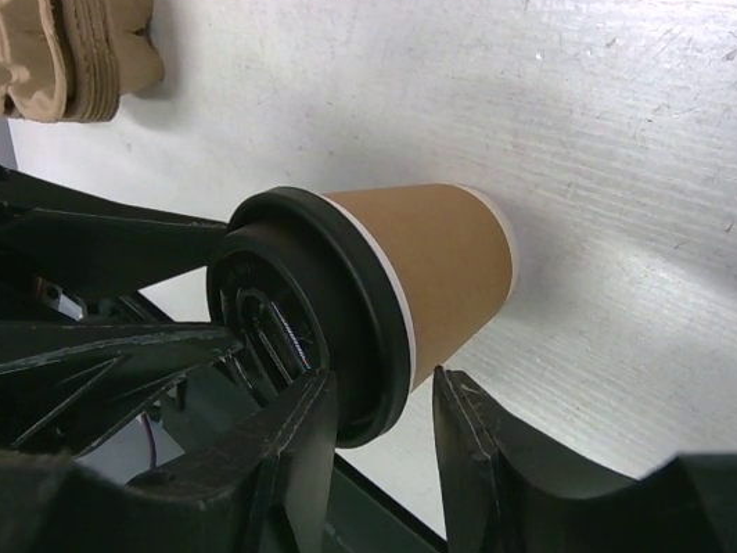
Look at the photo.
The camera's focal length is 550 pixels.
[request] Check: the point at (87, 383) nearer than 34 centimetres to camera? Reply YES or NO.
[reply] YES
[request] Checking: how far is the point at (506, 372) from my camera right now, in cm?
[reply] approximately 24.6 centimetres
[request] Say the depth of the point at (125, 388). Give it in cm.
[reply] approximately 19.0 centimetres
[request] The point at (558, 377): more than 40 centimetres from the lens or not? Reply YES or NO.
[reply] NO
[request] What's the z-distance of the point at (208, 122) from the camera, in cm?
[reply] approximately 35.5 centimetres
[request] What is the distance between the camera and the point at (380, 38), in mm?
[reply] approximately 244 millimetres
